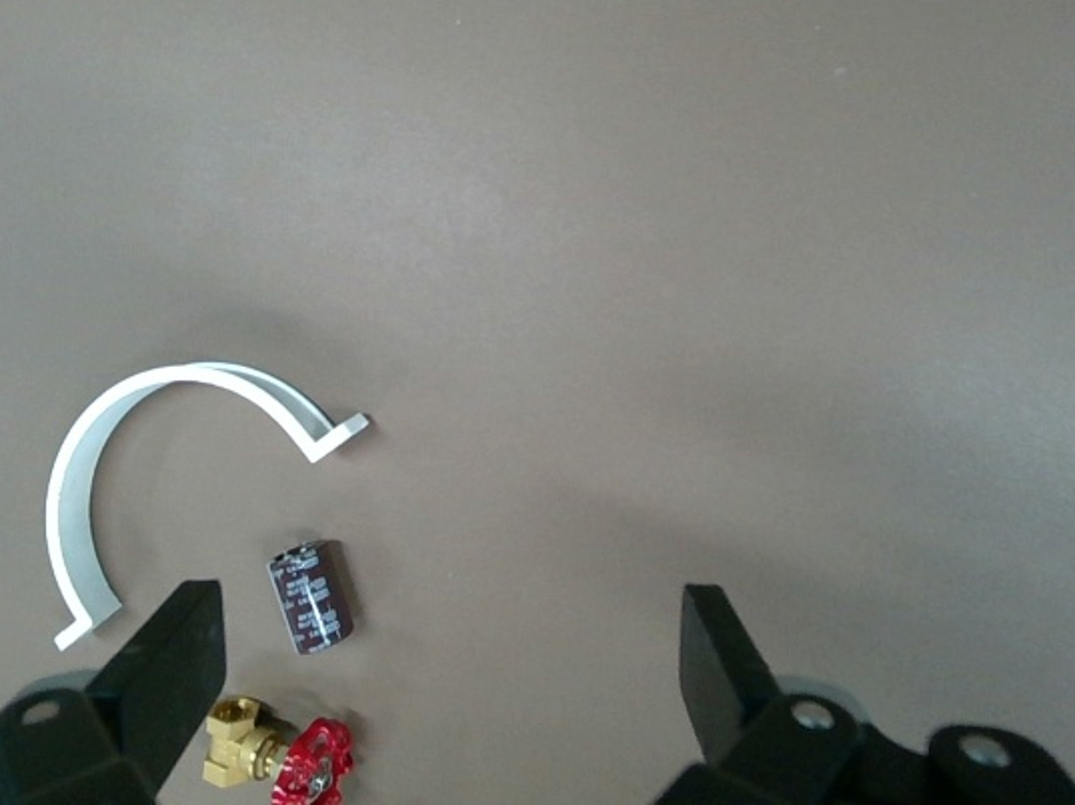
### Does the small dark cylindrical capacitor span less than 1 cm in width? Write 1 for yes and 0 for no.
0

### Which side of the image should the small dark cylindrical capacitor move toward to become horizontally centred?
Right.

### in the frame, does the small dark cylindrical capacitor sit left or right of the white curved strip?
Right.

